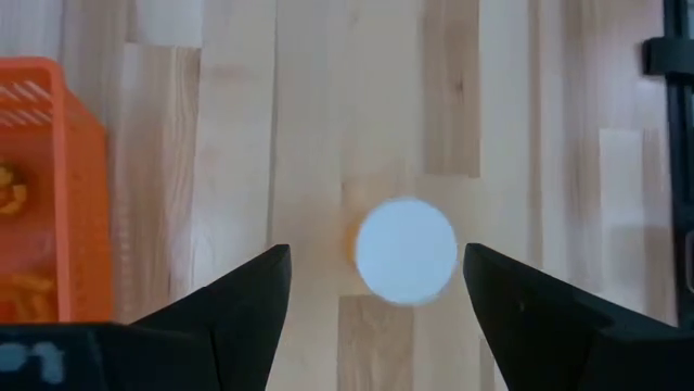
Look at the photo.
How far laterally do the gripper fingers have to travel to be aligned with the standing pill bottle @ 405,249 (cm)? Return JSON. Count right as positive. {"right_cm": 1.4}
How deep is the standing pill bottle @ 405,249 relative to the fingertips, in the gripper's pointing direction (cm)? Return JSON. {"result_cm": 3.8}
